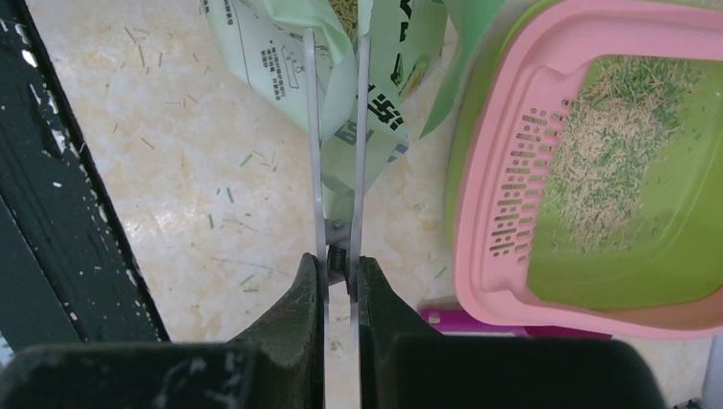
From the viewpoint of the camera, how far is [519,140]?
0.996 feet

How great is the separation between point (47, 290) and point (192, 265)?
0.118 meters

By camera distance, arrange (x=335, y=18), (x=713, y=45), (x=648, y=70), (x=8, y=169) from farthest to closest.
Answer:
(x=648, y=70), (x=8, y=169), (x=713, y=45), (x=335, y=18)

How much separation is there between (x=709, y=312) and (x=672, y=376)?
0.966ft

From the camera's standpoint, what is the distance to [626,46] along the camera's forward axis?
28.2cm

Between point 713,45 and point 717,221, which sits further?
point 717,221

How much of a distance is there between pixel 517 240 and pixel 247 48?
0.256 meters

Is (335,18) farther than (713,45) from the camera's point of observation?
No

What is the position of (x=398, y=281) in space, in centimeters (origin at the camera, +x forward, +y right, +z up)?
(44.1, 3.9, -8.2)

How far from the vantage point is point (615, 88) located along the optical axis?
1.359ft

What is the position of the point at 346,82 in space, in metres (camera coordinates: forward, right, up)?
(0.125, -0.004, 0.037)

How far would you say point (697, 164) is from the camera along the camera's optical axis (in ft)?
1.564

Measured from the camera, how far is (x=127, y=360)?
3.3cm

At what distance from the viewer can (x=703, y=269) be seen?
1.524ft

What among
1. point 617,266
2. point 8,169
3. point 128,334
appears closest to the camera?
point 8,169

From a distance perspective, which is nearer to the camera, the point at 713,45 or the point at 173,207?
the point at 713,45

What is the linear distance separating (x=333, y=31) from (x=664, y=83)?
457mm

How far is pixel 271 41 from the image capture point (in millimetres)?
200

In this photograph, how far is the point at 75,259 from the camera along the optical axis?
0.349m

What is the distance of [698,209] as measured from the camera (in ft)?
1.579

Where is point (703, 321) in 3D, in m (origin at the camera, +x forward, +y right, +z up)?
(0.383, 0.320, -0.110)

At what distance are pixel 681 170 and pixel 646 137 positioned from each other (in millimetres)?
86

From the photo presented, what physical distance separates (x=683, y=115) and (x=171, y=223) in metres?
0.542
